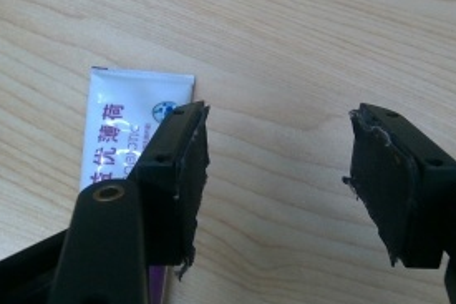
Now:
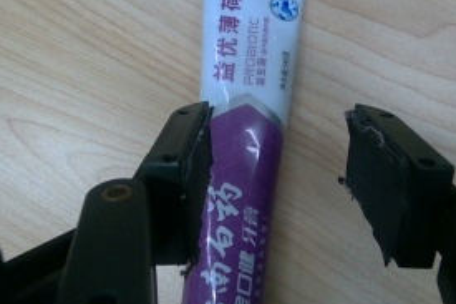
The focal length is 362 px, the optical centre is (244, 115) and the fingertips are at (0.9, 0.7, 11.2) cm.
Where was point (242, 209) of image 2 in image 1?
out of view
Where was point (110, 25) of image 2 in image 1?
out of view
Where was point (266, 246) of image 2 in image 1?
out of view
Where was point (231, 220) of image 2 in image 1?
out of view
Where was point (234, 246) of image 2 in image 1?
out of view
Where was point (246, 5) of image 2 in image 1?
[128, 114]
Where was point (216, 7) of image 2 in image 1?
[97, 117]
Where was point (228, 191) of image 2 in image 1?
out of view
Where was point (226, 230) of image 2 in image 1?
out of view
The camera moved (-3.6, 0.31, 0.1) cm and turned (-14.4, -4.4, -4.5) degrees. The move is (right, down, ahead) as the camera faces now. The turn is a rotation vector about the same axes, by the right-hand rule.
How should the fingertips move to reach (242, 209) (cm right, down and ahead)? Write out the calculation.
Match in image 1: out of view, so can't triangulate
Estimated depth ~ 12.7 cm
Right of the camera = (x - centre x) * depth / focal length = (242 - 244) * 12.7 / 362 = -0.1 cm
Down from the camera = (y - centre y) * depth / focal length = (209 - 115) * 12.7 / 362 = 3.3 cm
Offset = (right, down, depth) - fingertips = (-0.1, 3.3, 12.7) - (0.9, 0.7, 11.2) = (-1.0, 2.6, 1.5) cm
Between the fingers? no
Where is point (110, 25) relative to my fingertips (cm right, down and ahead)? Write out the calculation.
Match in image 1: out of view, so can't triangulate
Estimated depth ~ 16.1 cm
Right of the camera = (x - centre x) * depth / focal length = (110 - 244) * 16.1 / 362 = -6.0 cm
Down from the camera = (y - centre y) * depth / focal length = (25 - 115) * 16.1 / 362 = -4.0 cm
Offset = (right, down, depth) - fingertips = (-6.0, -4.0, 16.1) - (0.9, 0.7, 11.2) = (-6.9, -4.7, 4.9) cm
Between the fingers? no
